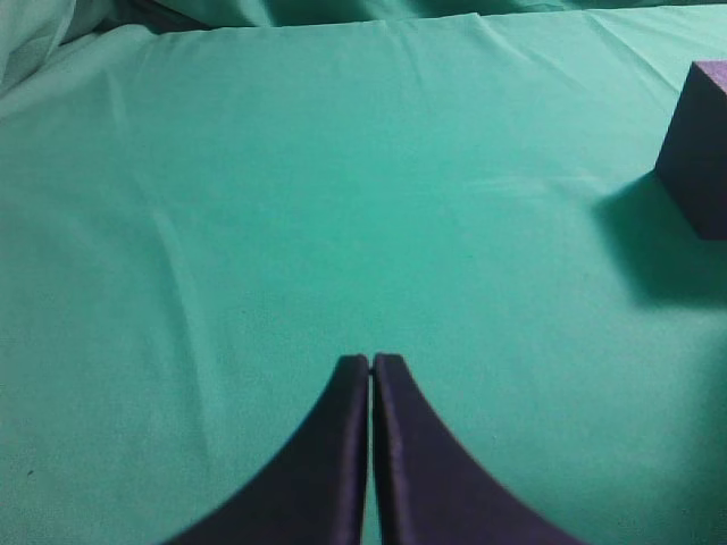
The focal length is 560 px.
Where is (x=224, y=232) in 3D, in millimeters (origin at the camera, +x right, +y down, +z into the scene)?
(-91, -14, 367)

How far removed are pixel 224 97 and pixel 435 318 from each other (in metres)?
0.318

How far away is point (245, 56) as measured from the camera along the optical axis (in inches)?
22.33

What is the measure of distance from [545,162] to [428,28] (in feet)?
0.854

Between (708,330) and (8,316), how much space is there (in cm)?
37.7

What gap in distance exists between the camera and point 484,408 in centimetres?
25.5

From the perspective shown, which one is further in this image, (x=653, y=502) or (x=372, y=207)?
(x=372, y=207)

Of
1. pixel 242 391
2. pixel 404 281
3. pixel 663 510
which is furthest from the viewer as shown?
pixel 404 281

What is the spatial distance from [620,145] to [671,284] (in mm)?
144

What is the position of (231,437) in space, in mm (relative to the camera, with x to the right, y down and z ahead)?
(-60, 84, 256)

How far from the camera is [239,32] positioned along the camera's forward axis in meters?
0.613

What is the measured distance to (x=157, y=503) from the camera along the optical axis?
0.237 metres

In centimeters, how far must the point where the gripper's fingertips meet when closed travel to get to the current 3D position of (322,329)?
18.0

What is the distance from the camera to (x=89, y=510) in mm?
238

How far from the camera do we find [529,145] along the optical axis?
0.418 meters

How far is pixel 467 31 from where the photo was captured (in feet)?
1.893

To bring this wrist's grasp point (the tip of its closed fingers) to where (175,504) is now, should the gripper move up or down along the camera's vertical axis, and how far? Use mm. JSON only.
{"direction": "down", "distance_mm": 73}

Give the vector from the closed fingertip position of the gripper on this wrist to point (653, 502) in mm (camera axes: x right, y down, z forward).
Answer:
(111, 66, 100)

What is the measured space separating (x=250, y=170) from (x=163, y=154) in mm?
77

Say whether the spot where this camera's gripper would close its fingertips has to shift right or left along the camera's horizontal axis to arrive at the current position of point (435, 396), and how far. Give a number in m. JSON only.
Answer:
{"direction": "right", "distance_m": 0.031}

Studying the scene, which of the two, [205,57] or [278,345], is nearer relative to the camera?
[278,345]

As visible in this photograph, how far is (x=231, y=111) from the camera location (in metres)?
0.487

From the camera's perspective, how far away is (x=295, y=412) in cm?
26.3

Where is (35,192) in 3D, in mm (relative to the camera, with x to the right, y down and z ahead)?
(-235, -44, 405)

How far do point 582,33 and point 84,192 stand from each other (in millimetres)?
481

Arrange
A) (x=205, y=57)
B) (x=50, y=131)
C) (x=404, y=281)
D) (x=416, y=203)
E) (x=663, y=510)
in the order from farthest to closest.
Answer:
(x=205, y=57) → (x=50, y=131) → (x=416, y=203) → (x=404, y=281) → (x=663, y=510)

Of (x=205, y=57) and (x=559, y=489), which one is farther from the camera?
(x=205, y=57)
